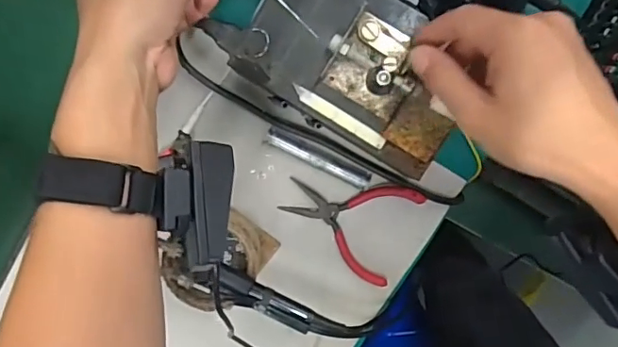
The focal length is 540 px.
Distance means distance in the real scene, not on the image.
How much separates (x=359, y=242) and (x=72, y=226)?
29.3cm

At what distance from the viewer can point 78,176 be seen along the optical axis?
272 mm

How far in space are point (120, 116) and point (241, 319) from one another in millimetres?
295

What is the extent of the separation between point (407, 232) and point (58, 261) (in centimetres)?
32.6

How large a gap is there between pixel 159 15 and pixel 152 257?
135mm

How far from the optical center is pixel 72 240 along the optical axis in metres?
0.261

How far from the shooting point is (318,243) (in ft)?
1.668

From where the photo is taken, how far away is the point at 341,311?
51.9cm

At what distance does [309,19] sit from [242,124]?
12.3 centimetres

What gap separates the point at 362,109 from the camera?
1.375 ft

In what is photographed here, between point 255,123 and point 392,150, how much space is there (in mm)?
138

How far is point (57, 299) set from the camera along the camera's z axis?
250 millimetres

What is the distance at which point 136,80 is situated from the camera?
11.50 inches

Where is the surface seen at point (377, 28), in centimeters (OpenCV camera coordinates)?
(5.2, -11.0, 40.8)

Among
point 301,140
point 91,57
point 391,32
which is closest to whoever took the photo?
point 91,57

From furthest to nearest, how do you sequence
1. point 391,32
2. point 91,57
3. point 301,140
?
point 301,140 → point 391,32 → point 91,57

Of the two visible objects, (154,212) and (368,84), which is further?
(368,84)

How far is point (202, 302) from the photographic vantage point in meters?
0.470

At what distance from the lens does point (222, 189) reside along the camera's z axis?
304 mm

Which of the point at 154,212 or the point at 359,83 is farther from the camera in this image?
the point at 359,83

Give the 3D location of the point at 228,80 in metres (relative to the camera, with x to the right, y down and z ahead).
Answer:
(-0.072, -0.084, 0.481)

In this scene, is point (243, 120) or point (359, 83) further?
point (243, 120)

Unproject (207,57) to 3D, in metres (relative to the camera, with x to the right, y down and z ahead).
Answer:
(-0.092, -0.105, 0.483)
